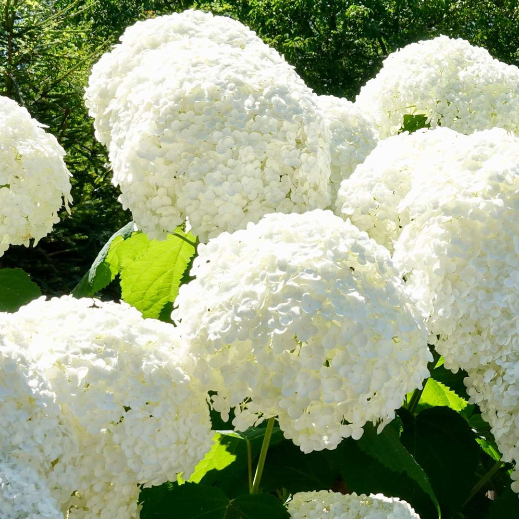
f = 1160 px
Q1. Find which of the dense flower ball at (303,328) and the green leaf at (151,268) lies farther from the camera.
A1. green leaf

Q2. Give your best guess for how wide the green leaf at (151,268) is. Answer in mm. Leave out the unit.
A2. 91

Q3. Tell me how wide the dense flower ball at (303,328) is. Answer in mm. Leave out the unit.
A3. 201

